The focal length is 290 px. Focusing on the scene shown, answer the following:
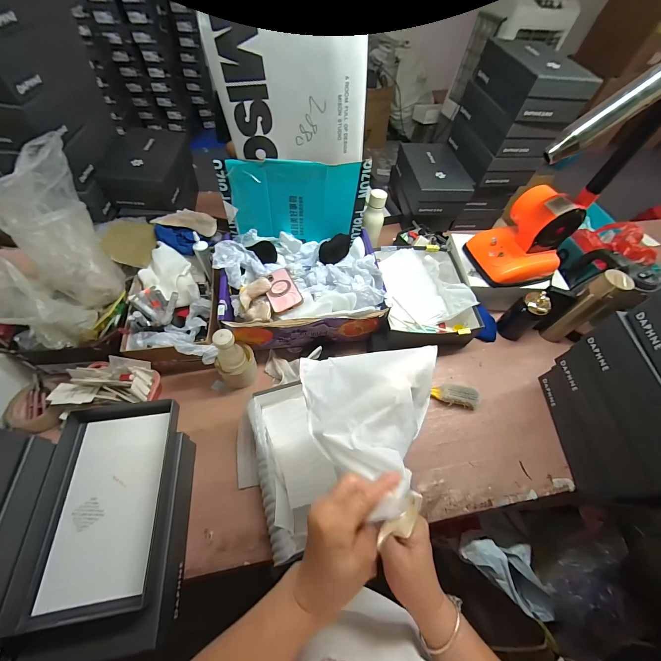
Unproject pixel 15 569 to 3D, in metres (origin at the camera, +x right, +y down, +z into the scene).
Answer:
(-0.445, 0.337, 0.407)

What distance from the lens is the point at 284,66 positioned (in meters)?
0.52

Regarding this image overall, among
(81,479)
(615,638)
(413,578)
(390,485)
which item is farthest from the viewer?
(615,638)

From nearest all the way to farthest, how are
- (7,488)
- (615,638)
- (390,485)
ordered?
(390,485), (7,488), (615,638)

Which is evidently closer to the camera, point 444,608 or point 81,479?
point 444,608

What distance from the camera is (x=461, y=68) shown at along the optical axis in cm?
210.1

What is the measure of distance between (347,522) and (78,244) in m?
0.77

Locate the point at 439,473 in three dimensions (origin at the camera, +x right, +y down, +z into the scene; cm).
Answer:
(24.2, 31.8, 64.0)

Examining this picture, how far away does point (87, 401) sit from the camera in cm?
61.0

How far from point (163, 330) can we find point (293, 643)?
0.64 meters

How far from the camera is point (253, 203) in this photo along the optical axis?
2.393 ft

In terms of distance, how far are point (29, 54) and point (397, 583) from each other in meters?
1.19

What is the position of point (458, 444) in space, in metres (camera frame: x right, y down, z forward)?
(0.310, 0.276, 0.698)

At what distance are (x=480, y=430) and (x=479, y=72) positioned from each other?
1.05 m

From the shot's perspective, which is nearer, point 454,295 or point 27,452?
point 27,452

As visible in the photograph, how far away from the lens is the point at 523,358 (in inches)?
32.35

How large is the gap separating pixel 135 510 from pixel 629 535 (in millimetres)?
1191

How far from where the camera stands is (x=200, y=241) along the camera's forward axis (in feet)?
2.47

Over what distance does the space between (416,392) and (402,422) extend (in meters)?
0.07

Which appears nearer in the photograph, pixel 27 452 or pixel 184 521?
pixel 27 452

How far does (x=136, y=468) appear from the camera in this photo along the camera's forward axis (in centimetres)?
50.1

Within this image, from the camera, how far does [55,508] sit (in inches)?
18.95

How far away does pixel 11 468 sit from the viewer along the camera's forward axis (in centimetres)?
42.4
